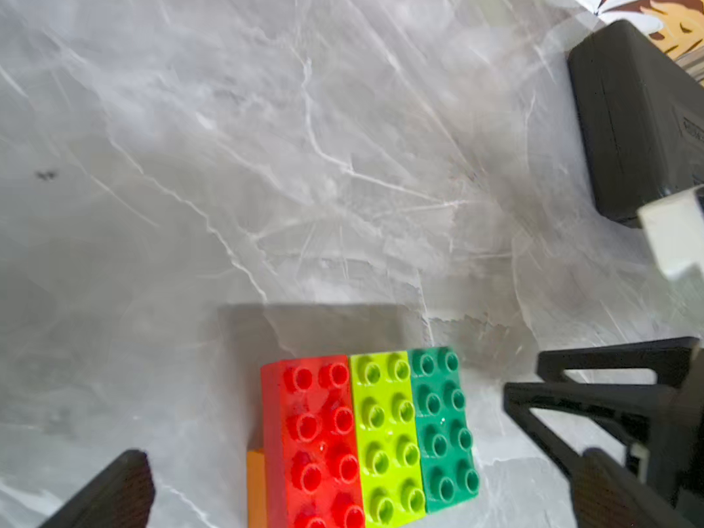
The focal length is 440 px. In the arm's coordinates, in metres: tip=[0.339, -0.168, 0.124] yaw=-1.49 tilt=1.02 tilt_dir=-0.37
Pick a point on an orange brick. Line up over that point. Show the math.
Orange brick: at (257, 492)
Going straight down, the gripper lands at: (202, 456)
Error right in the picture ~ 0.021 m
Error up in the picture ~ -0.012 m
Picture right, in the arm's axes = (cos(yaw), sin(yaw)) = (cos(-1.49), sin(-1.49)) = (0.081, -0.997)
Picture up, in the arm's axes = (-sin(yaw), cos(yaw)) = (0.997, 0.081)
Move = error right * picture right + error up * picture up = 0.021 * (0.081, -0.997) + (-0.012) * (0.997, 0.081) = (-0.010, -0.022) m
Goal = tip + move = (0.339, -0.168) + (-0.010, -0.022) = (0.329, -0.190) m
Distance to move = sqrt((-0.010)**2 + (-0.022)**2) = 0.024 m
Lined up before moving (within 0.02 m)? 0.024 >= 0.02, so no
